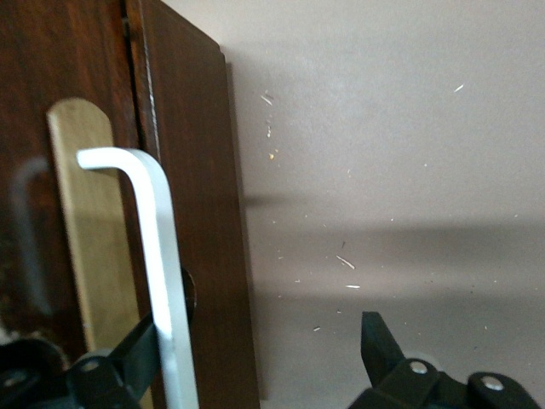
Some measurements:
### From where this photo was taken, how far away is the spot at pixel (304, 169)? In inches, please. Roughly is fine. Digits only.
10

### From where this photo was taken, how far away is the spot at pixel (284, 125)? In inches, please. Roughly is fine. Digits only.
10

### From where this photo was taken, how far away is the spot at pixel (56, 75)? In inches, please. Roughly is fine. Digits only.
5

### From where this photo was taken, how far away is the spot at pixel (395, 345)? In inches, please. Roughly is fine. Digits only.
5

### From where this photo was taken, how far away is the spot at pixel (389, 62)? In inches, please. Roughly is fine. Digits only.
9

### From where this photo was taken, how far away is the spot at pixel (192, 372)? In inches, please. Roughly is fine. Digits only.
6

